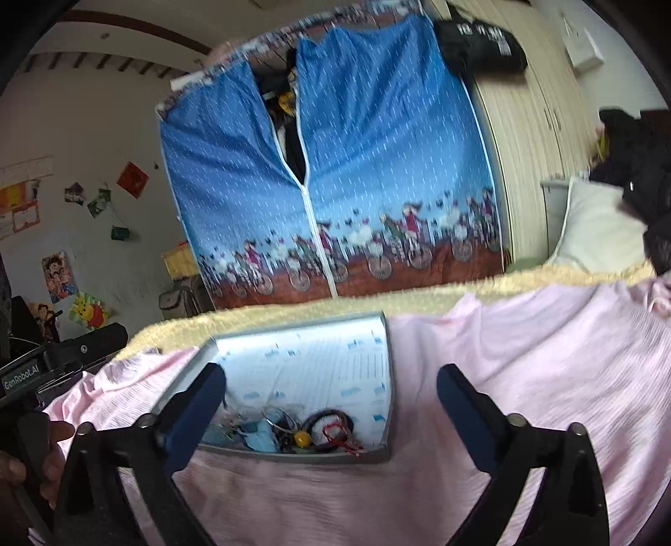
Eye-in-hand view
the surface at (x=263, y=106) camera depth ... 92.1 cm
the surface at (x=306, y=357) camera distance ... 40.2 cm
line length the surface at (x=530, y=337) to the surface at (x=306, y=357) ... 33.4 cm
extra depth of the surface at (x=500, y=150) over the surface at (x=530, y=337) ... 52.5 cm
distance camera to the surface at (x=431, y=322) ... 36.1 cm
